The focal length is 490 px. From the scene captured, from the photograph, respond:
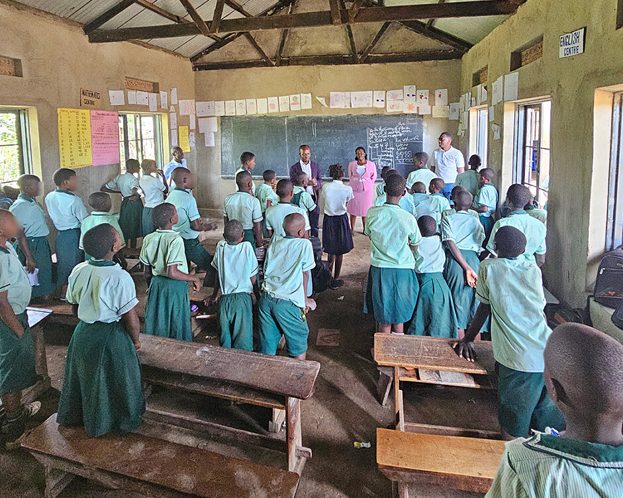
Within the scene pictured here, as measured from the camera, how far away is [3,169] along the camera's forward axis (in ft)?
15.5

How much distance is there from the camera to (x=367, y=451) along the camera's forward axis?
103 inches

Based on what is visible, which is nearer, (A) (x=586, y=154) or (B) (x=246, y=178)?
(A) (x=586, y=154)

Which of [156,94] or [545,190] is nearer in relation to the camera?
[545,190]

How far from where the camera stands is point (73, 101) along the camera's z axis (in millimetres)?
5496

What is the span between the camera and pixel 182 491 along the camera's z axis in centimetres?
196

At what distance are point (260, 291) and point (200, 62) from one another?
6.37 meters

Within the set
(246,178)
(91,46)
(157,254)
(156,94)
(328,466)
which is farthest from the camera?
(156,94)

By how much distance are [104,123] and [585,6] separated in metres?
5.20

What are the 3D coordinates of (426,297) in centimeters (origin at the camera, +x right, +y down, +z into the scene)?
(76, 32, 329)

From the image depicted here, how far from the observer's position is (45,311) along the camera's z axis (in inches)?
128

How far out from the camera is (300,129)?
8.30m

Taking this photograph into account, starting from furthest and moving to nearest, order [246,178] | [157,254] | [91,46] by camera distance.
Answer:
[91,46] > [246,178] > [157,254]

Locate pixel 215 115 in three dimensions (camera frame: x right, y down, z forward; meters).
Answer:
(-1.69, -2.35, 8.64)

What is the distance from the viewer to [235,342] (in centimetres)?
309

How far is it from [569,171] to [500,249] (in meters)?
1.82

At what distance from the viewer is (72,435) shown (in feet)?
7.45

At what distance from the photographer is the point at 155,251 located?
3.02m

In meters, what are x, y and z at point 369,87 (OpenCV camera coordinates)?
(0.94, -2.61, 7.95)

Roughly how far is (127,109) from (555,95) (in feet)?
16.9

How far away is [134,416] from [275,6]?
7263mm

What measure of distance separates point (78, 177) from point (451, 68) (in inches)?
222

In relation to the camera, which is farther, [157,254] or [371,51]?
[371,51]
